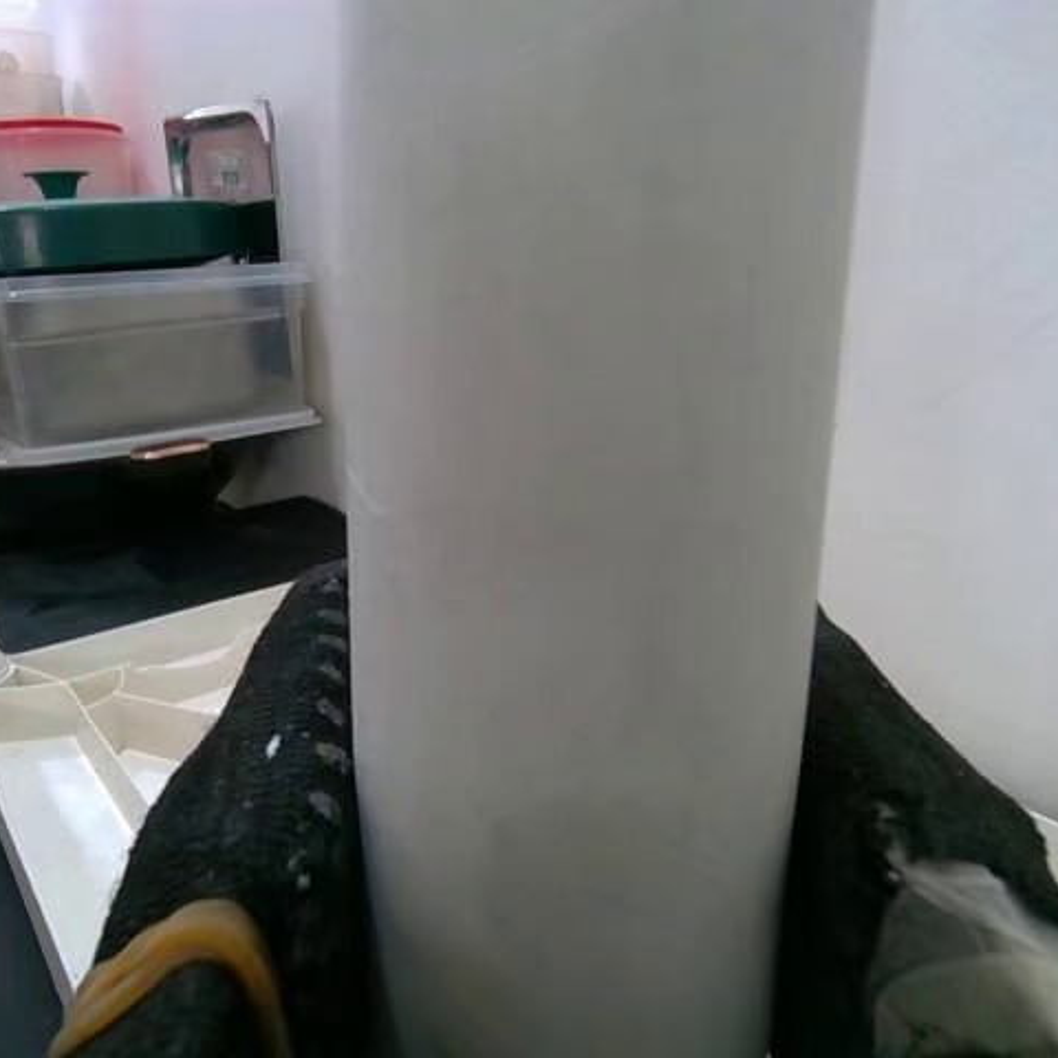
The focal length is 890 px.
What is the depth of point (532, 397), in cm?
5.4
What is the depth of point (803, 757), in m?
0.063
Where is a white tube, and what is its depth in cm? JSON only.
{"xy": [602, 192], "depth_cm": 5.2}
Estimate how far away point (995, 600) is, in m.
0.339
